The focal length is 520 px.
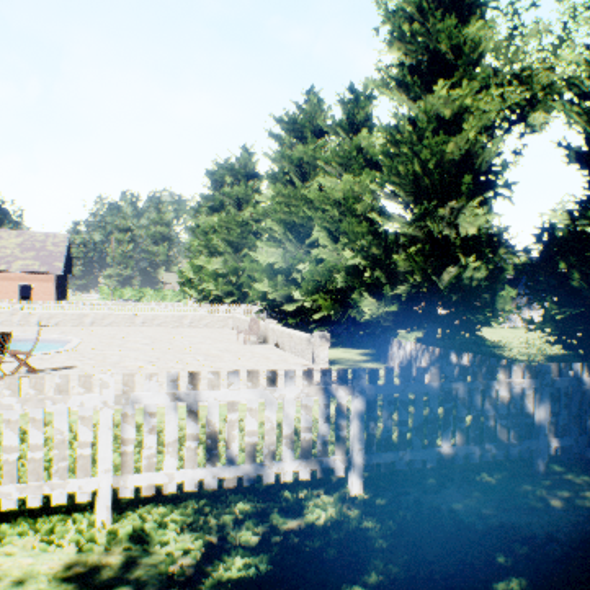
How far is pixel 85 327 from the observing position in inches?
1096

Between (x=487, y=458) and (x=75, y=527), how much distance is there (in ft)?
15.6

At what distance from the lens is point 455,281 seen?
581 inches

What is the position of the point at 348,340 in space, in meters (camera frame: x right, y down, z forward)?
(2.33, 1.93, 21.74)

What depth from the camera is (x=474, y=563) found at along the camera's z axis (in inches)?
171

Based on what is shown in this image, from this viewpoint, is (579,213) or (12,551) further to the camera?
(579,213)

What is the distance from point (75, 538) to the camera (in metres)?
4.80

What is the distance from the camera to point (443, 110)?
14683mm

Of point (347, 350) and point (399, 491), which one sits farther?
point (347, 350)

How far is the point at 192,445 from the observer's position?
5451 mm

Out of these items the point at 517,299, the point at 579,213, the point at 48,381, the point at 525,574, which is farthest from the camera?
the point at 517,299

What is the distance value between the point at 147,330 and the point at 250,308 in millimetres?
8502

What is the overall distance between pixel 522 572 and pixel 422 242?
12.9 meters

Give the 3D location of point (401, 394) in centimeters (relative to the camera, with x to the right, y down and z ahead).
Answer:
(128, 119, 614)

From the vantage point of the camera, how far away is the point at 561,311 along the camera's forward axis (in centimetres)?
999

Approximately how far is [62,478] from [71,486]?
4.4 inches

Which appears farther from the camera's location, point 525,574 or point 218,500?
point 218,500

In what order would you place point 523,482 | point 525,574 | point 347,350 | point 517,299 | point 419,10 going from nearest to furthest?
point 525,574
point 523,482
point 419,10
point 347,350
point 517,299

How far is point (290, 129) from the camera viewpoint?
2596 centimetres

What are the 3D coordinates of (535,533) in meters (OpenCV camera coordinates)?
(2.34, 2.32, 4.89)

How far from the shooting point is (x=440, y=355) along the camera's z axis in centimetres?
1181

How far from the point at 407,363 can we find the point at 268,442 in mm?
9016

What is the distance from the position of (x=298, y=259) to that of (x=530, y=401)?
62.4ft
